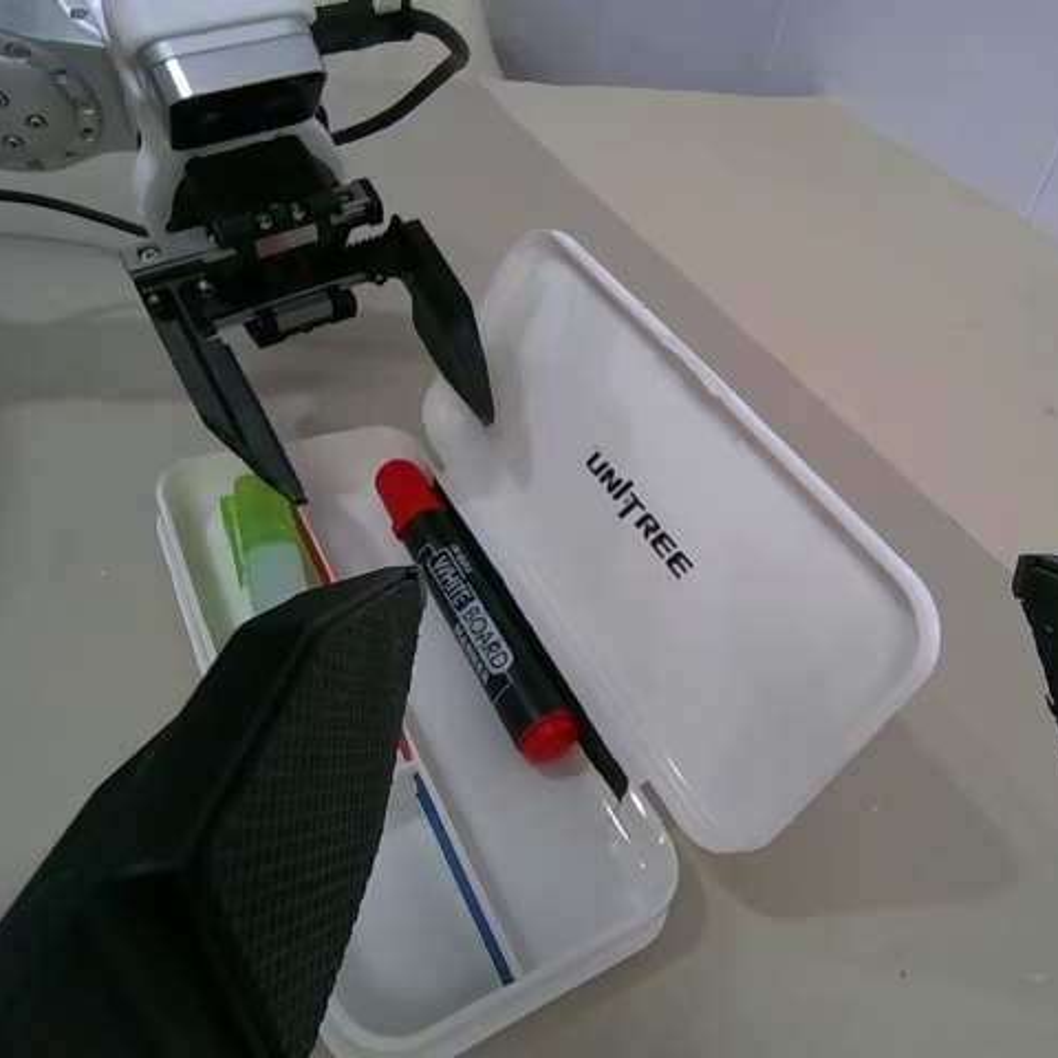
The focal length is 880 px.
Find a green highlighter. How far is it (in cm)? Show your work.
Location: (265, 545)
Edges: (232, 549), (296, 532)
Span in pixels = sqrt((296 - 232)**2 + (549 - 532)**2) = 66 px
Physical span ~ 1.9 cm
Distance from the camera = focal length * physical span / span in pixels = 880 * 1.9 / 66 = 25.3 cm
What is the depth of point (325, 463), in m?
0.313
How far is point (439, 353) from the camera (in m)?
0.289
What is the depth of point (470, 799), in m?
0.229
